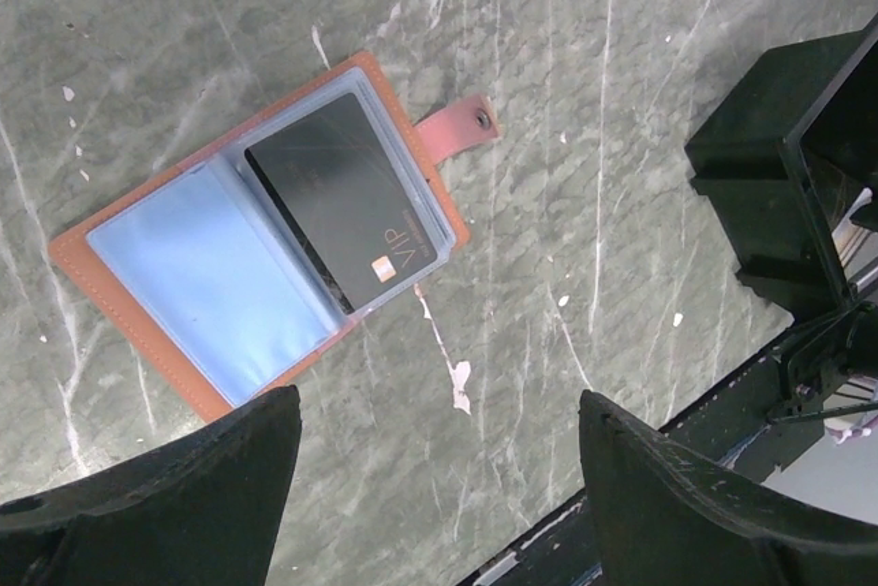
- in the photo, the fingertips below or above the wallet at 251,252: below
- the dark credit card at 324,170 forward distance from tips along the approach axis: 134 mm
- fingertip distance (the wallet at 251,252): 144 mm
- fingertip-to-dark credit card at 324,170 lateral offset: 55 mm left
